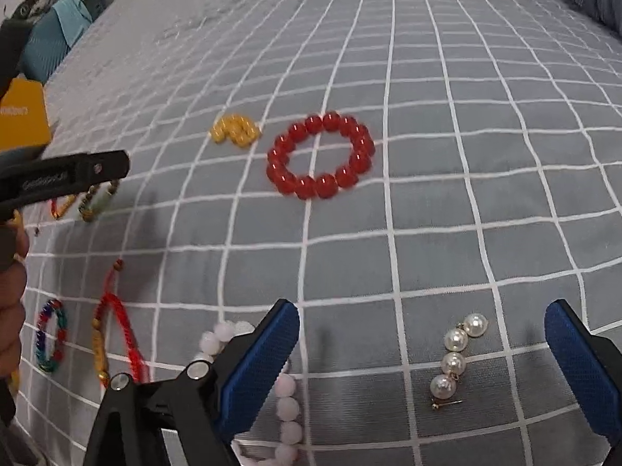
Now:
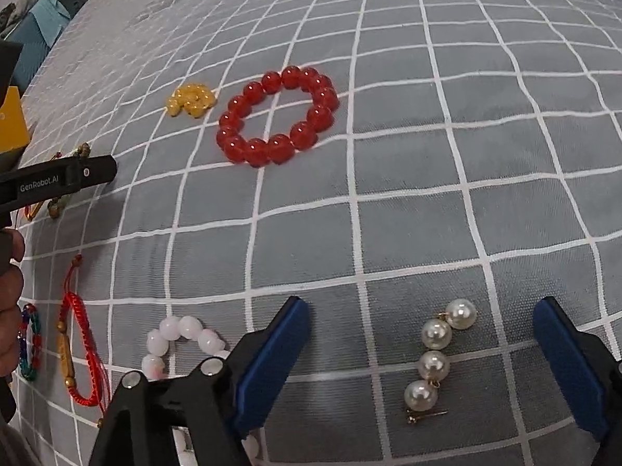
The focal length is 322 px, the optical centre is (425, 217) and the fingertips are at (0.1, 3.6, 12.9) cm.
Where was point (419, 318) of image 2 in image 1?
[443, 327]
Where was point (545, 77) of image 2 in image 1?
[546, 134]
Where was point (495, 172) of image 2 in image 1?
[503, 215]
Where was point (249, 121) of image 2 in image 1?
[294, 157]
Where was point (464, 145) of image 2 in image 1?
[479, 193]
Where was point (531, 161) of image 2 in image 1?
[532, 206]
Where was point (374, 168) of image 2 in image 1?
[407, 208]
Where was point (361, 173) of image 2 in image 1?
[396, 212]
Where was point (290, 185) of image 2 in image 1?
[335, 217]
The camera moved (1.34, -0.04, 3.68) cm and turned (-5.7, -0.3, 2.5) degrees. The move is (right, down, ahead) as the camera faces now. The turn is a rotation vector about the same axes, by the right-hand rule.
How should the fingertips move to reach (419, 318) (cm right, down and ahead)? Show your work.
In image 1: (443, 327)
Lens distortion: small
Corrected for the turn = (443, 327) rotated by (5.7, 0.3, -2.5) degrees = (448, 291)
Shift in x = 448 − 419 = 29 px
Pixels from centre = 448 − 425 = 23 px
Depth = (focal length × move right − pixels from centre × move ahead) ÷ shift = (322 × 1.34 − 23 × 3.68) ÷ 29 = (431.48 − 84.64) ÷ 29 = 346.84 ÷ 29 = 12.0 cm
Right of the camera = (x − centre x) × depth ÷ focal length = (419 − 425) × 12.0 ÷ 322 = -0.2 cm
Down from the camera = (y − centre y) × depth ÷ focal length = (318 − 217) × 12.0 ÷ 322 = 3.8 cm
Offset = (right, down, depth) − fingertips = (-0.2, 3.8, 12.0) − (0.1, 3.6, 12.9) = (-0.3, 0.2, -0.9) cm
Between the fingers? yes
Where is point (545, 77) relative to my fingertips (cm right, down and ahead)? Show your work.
In image 1: (546, 134)
Lens distortion: too large to triangulate
Estimated depth ≈ 17.5 cm
Right of the camera ≈ 7.4 cm
Down from the camera ≈ -8.7 cm
Offset = (right, down, depth) − fingertips = (7.4, -8.7, 17.5) − (0.1, 3.6, 12.9) = (7.3, -12.3, 4.6) cm
Between the fingers? no
